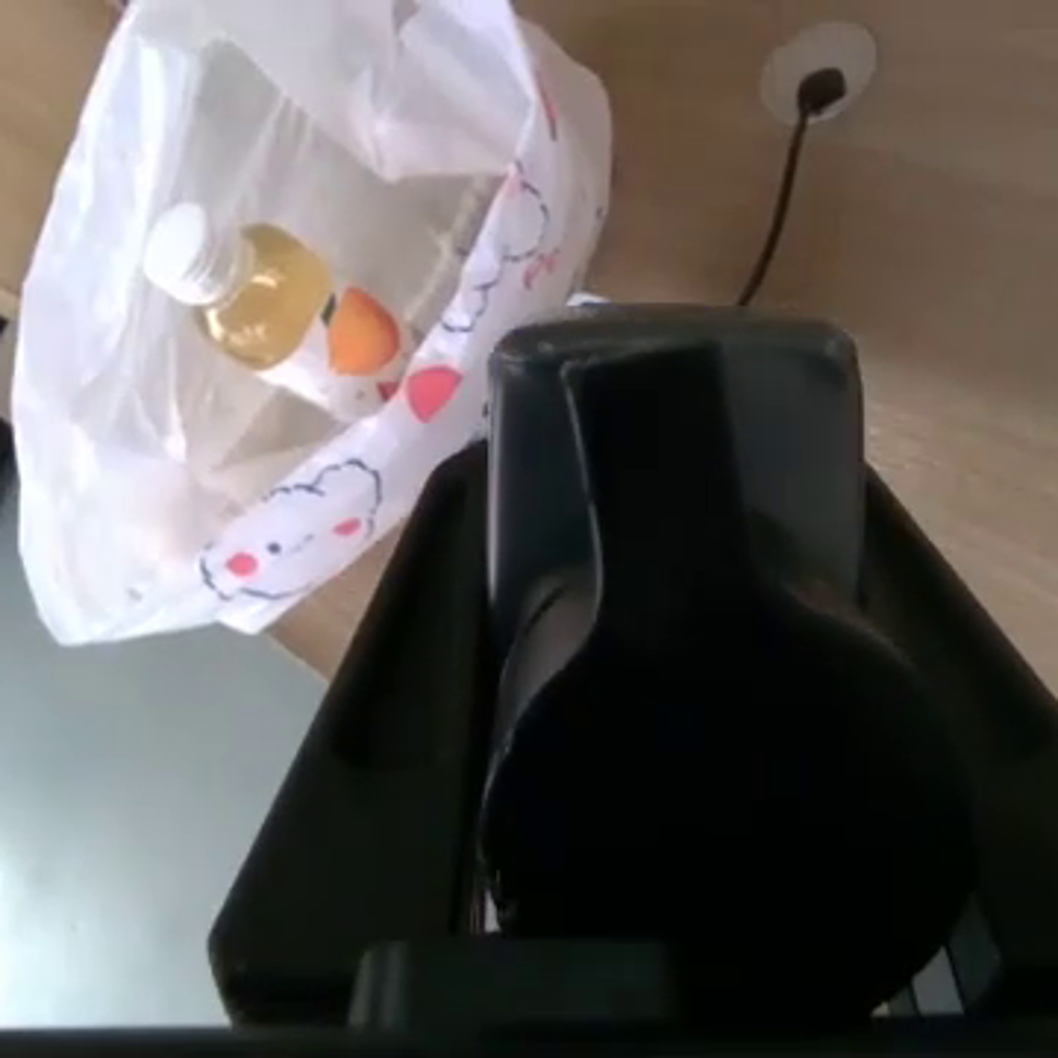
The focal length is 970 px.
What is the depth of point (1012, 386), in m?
0.385
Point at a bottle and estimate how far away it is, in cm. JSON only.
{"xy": [307, 333], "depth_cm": 41.9}
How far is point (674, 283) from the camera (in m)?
0.481
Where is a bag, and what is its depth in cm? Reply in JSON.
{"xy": [207, 498], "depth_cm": 50.9}
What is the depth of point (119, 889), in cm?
162.0
